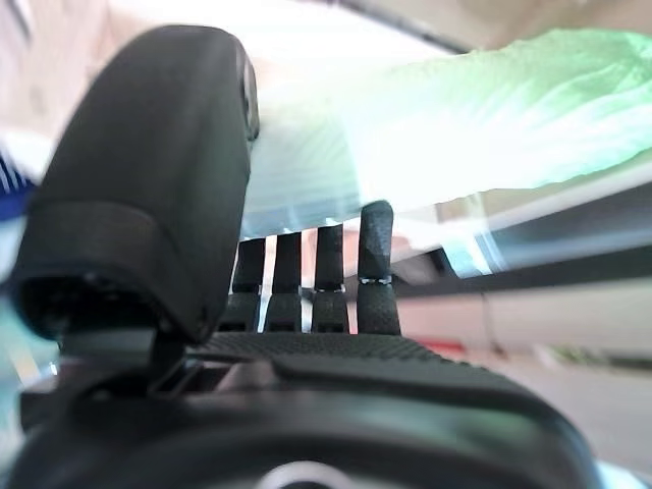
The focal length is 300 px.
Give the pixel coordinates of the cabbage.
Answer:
(479, 113)

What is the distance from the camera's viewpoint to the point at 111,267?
0.040 m

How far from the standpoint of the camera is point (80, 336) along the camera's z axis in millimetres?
47
